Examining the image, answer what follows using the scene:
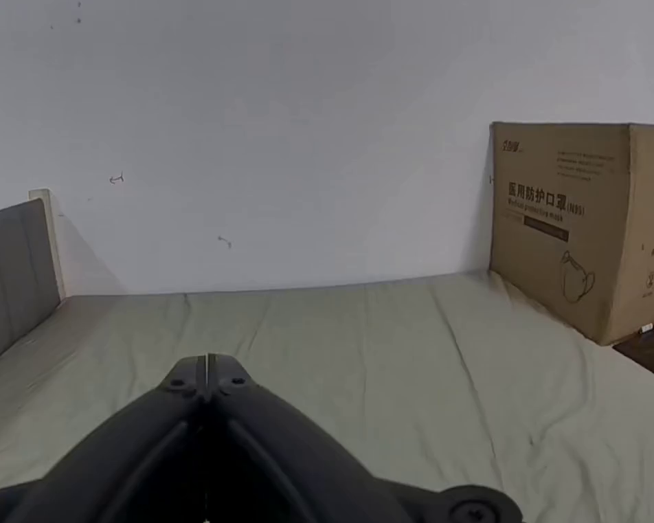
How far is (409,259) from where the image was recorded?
4.323 ft

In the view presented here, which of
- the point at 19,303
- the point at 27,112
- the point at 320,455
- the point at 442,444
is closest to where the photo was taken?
the point at 320,455

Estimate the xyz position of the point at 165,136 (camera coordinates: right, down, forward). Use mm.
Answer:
(-478, -376, 1060)

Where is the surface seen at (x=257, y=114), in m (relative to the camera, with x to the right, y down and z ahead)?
(-0.193, -0.436, 1.094)

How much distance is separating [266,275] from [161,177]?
1.502 ft

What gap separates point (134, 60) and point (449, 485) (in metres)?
1.285

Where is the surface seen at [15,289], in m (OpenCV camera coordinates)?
(-0.816, 0.109, 0.816)

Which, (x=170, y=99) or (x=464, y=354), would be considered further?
(x=170, y=99)

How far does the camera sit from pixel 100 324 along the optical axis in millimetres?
945

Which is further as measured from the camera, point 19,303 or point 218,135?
point 218,135

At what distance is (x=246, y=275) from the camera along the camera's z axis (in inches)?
48.55

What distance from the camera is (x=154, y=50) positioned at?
973 millimetres

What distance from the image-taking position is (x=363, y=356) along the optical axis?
34.10 inches

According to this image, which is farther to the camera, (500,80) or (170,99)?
(500,80)

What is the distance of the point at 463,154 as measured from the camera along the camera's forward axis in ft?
4.103

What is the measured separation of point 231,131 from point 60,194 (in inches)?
24.04

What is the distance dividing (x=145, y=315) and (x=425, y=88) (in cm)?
110.3

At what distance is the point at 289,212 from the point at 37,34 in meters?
1.040

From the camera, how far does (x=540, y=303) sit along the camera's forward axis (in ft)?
3.498

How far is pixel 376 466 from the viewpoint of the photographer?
55.8 cm

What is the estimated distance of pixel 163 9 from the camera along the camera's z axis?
3.077ft

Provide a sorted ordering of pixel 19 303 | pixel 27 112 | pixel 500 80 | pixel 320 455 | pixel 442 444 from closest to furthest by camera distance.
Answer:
pixel 320 455 < pixel 442 444 < pixel 19 303 < pixel 27 112 < pixel 500 80
